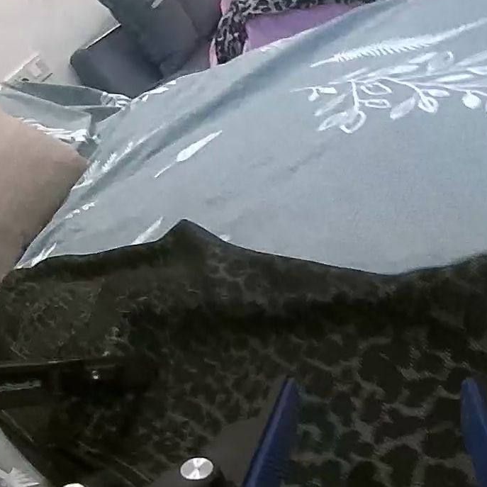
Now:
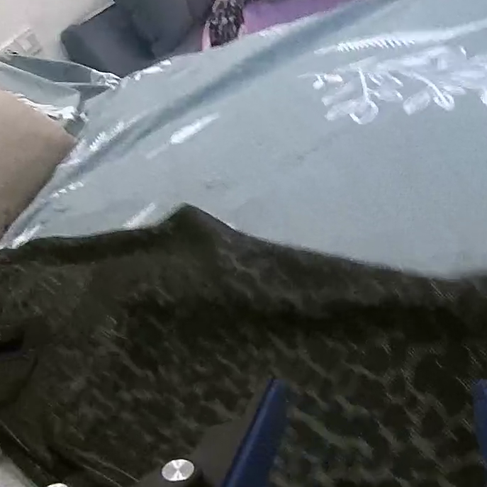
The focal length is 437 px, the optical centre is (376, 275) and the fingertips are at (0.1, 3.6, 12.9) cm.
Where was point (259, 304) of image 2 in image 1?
[234, 309]
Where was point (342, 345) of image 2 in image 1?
[304, 342]
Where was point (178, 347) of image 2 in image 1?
[174, 352]
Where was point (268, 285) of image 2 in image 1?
[250, 291]
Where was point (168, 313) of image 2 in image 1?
[163, 321]
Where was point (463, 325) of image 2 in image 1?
[404, 317]
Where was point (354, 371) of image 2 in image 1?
[311, 364]
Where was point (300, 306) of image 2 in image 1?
[268, 308]
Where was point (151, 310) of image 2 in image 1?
[149, 319]
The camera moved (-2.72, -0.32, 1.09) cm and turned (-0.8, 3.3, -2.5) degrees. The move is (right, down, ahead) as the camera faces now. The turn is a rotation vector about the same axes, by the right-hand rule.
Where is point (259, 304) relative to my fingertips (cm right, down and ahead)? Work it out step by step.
In image 1: (234, 309)
Lens distortion: small
With the camera's turn undone = (234, 309) rotated by (0.8, -3.3, 2.5) degrees = (205, 297)
Disparity in x = 205 − 259 = -54 px
Pixels from centre = 205 − 376 = -171 px
Depth = (focal length × move right − pixels from centre × move ahead) ÷ disparity = (437 × (-2.72) − (-171) × 1.09) ÷ (-54) = (-1188.64 − (-186.39)) ÷ (-54) = -1002.25 ÷ (-54) = 18.6 cm
Right of the camera ≈ -5.1 cm
Down from the camera ≈ 1.3 cm
From the fingertips = (right, down, depth) − fingertips = (-5.1, 1.3, 18.6) − (0.1, 3.6, 12.9) = (-5.2, -2.3, 5.7) cm
Between the fingers? no
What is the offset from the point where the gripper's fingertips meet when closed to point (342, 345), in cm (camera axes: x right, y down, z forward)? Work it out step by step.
In image 1: (304, 342)
Lens distortion: small
With the camera's turn undone = (304, 342) rotated by (0.8, -3.3, 2.5) degrees = (275, 333)
Disparity in x = 275 − 342 = -67 px
Pixels from centre = 275 − 376 = -101 px
Depth = (focal length × move right − pixels from centre × move ahead) ÷ disparity = (437 × (-2.72) − (-101) × 1.09) ÷ (-67) = (-1188.64 − (-110.09)) ÷ (-67) = -1078.55 ÷ (-67) = 16.1 cm
Right of the camera = (x − centre x) × depth ÷ focal length = (342 − 376) × 16.1 ÷ 437 = -1.3 cm
Down from the camera = (y − centre y) × depth ÷ focal length = (345 − 275) × 16.1 ÷ 437 = 2.6 cm
From the fingertips = (right, down, depth) − fingertips = (-1.3, 2.6, 16.1) − (0.1, 3.6, 12.9) = (-1.4, -1.0, 3.2) cm
Between the fingers? no
